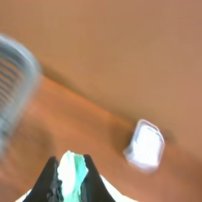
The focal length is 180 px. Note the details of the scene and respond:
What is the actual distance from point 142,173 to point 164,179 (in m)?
0.091

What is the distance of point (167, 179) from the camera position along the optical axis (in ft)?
2.240

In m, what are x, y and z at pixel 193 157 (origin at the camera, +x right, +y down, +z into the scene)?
(0.370, 0.230, 0.807)

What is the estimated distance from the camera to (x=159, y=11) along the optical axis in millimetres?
437

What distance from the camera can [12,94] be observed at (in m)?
0.376

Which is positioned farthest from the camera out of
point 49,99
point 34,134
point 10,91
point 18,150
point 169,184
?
point 169,184

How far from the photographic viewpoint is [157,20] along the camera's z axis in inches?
17.85

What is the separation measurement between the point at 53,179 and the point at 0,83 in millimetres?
379

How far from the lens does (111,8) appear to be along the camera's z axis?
451 millimetres

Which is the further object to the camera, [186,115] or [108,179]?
[186,115]

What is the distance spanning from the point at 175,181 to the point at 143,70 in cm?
42.1

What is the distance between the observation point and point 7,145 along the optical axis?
1.553ft

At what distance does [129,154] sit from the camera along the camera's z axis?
62.8 centimetres

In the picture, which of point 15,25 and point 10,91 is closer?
point 10,91

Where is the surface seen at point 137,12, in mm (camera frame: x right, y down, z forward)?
(83, -209, 447)

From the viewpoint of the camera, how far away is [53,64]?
621 mm

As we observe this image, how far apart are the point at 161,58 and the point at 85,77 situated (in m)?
0.246

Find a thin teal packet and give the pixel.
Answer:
(73,179)
